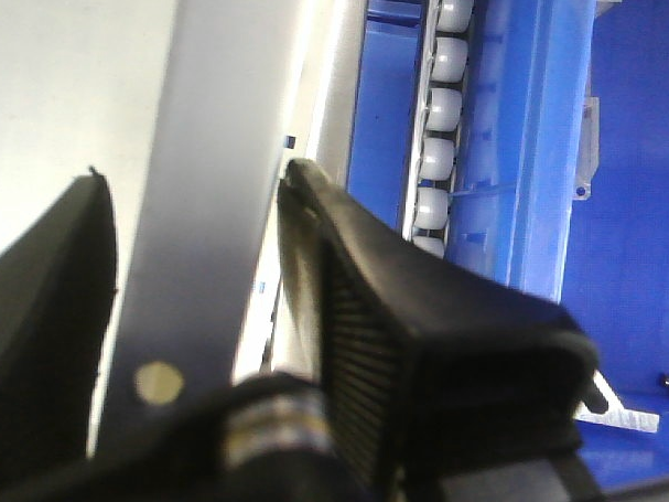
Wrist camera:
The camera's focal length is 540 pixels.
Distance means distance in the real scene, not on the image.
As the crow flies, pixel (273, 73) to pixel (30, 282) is 2 in.
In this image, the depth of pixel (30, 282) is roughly 3 in.
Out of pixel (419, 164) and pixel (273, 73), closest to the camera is pixel (273, 73).
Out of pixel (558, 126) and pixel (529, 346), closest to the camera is pixel (529, 346).
